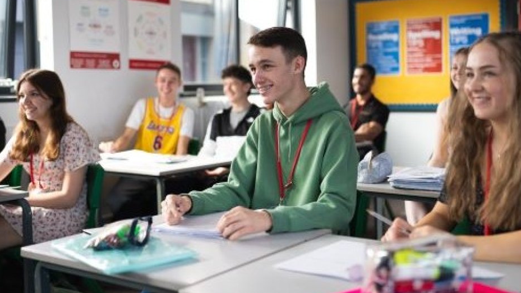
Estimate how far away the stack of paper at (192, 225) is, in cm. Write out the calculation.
Opposite edges: (153, 227), (217, 227)
Real size ≈ 18.9 cm
Size in the image = 217 - 153 = 64 px
Focal length ≈ 680 px
Distance = focal length × real size / size in the image = 680 × 18.9 / 64 = 200.8 cm
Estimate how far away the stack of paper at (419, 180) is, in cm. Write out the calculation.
Opposite edges: (389, 176), (443, 179)
Real size ≈ 24.0 cm
Size in the image = √((443 - 389)² + (179 - 176)²) = 54 px
Distance = focal length × real size / size in the image = 680 × 24.0 / 54 = 302.2 cm
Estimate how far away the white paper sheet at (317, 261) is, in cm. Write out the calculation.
Opposite edges: (277, 264), (362, 278)
Real size ≈ 20.2 cm
Size in the image = √((362 - 277)² + (278 - 264)²) = 86 px
Distance = focal length × real size / size in the image = 680 × 20.2 / 86 = 159.7 cm
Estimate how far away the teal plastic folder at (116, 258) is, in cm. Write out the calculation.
Opposite edges: (59, 251), (197, 255)
Real size ≈ 34.1 cm
Size in the image = √((197 - 59)² + (255 - 251)²) = 138 px
Distance = focal length × real size / size in the image = 680 × 34.1 / 138 = 168.0 cm
